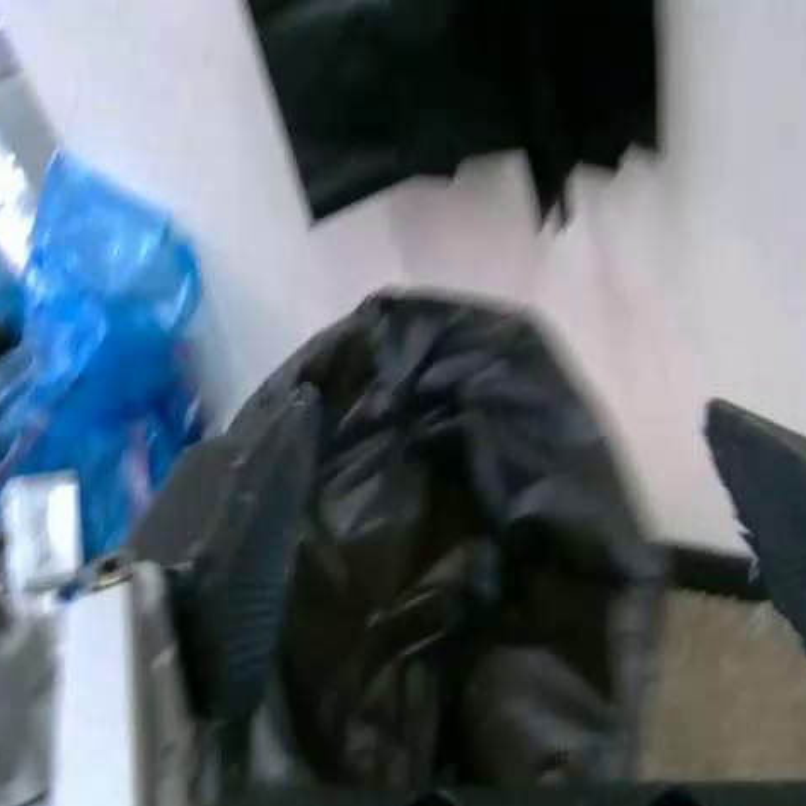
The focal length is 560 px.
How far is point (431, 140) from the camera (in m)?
0.441
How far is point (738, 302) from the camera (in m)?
0.446
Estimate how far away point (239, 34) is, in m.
0.500
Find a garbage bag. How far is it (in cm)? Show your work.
Position in the image: (396, 92)
Opposite edges: (282, 109), (655, 109)
Span in the image = 655 − 282 = 373 px
Actual span ≈ 26.5 cm
Distance from the camera = focal length × actual span / span in the image = 560 × 26.5 / 373 = 39.8 cm
